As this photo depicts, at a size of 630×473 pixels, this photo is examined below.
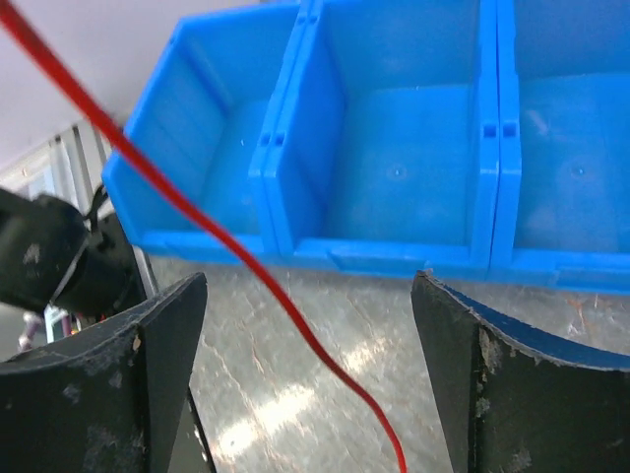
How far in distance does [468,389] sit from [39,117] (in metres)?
0.64

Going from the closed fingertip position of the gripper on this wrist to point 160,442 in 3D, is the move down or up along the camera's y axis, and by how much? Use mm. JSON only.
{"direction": "down", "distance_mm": 39}

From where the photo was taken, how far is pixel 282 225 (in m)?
0.29

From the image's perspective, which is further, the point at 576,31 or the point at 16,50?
the point at 16,50

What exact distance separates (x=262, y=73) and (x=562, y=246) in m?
0.34

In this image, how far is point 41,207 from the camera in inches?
11.51

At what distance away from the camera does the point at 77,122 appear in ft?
1.85

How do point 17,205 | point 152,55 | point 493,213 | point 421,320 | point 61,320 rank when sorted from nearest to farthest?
1. point 421,320
2. point 493,213
3. point 17,205
4. point 61,320
5. point 152,55

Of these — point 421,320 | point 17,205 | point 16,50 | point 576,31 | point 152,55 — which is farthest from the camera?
point 152,55

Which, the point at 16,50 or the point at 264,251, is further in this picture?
the point at 16,50

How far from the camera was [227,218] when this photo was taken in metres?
0.40

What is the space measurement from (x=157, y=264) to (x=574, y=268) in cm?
36.6

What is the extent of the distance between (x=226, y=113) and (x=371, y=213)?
23.3cm

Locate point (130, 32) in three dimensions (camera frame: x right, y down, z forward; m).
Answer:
(-0.244, -0.273, 0.507)

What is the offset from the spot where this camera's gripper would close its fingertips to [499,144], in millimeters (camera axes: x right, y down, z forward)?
(113, -73, 78)

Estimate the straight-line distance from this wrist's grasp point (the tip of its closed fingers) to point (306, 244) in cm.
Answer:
15.0

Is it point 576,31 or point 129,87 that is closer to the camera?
point 576,31

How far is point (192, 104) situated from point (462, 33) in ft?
0.91

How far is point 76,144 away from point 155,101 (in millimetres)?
262

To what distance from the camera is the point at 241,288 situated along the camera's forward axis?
0.36 meters

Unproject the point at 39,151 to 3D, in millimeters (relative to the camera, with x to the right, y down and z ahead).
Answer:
(-398, -125, 553)

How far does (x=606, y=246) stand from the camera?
28.5 cm

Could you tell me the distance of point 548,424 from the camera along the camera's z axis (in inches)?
2.61

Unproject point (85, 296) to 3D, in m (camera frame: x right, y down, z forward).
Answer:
(-0.204, 0.053, 0.341)

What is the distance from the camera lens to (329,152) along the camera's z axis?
37.2 cm

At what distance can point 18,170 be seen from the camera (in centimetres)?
54.7

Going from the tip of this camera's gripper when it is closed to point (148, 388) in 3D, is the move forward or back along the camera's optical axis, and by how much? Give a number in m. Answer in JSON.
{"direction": "back", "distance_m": 0.051}
